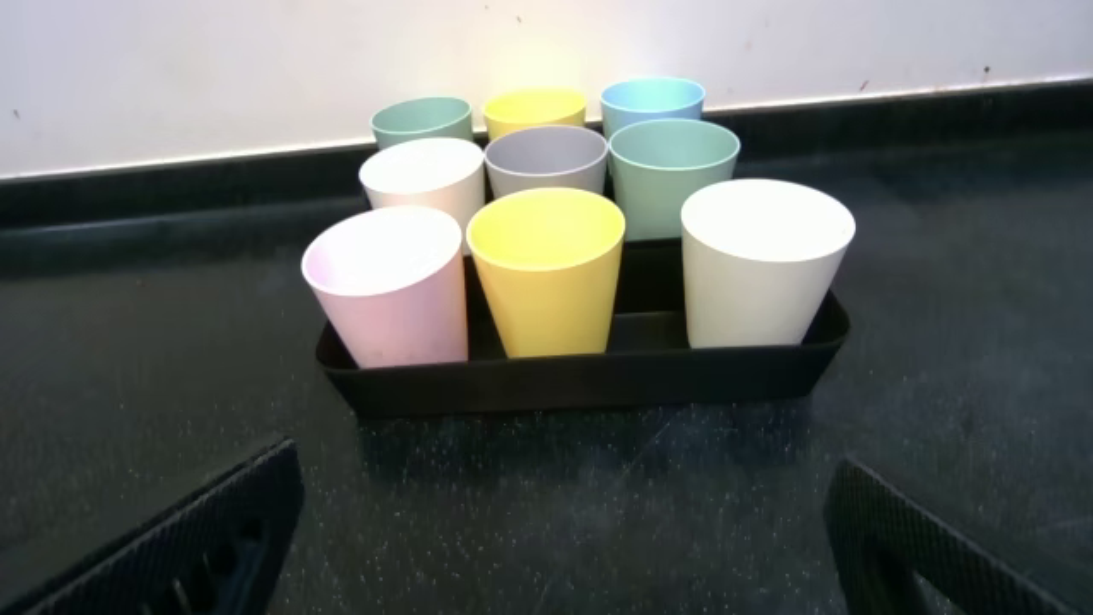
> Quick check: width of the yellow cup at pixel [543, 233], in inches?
approximately 2.5 inches
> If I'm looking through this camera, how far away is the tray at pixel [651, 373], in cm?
approximately 26.8 centimeters
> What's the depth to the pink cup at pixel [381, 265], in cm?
approximately 27.9 centimeters
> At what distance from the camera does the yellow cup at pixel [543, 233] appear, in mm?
approximately 294 millimeters
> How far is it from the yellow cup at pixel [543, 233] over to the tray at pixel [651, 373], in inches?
approximately 3.6 inches
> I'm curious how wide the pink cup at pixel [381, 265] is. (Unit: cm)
approximately 6.6 centimeters
